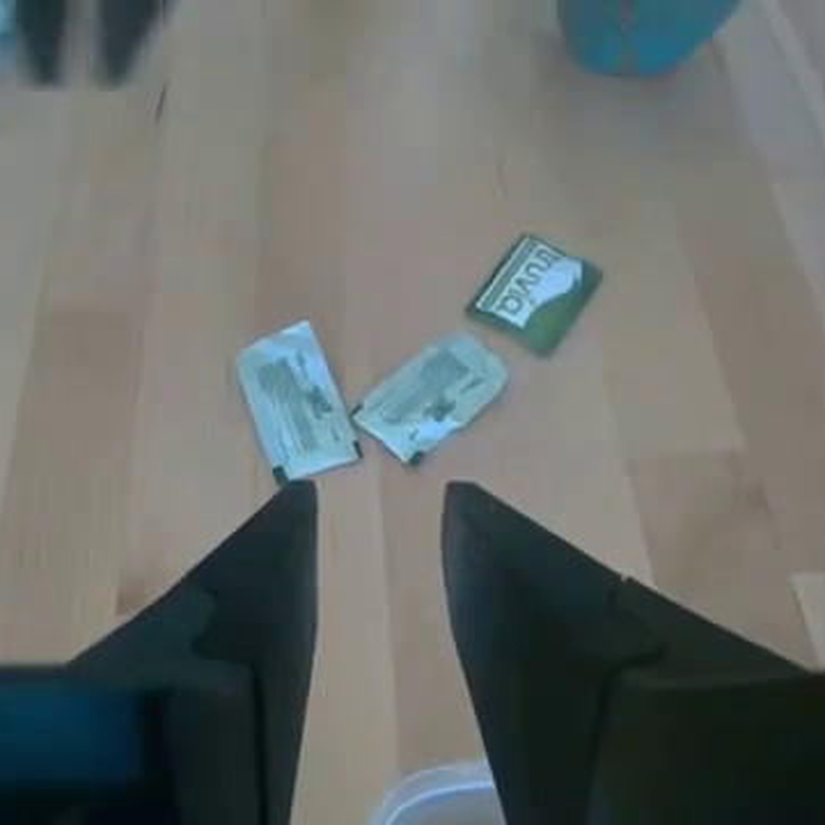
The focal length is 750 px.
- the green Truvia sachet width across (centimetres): 3.8
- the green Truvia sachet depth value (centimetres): 31.2
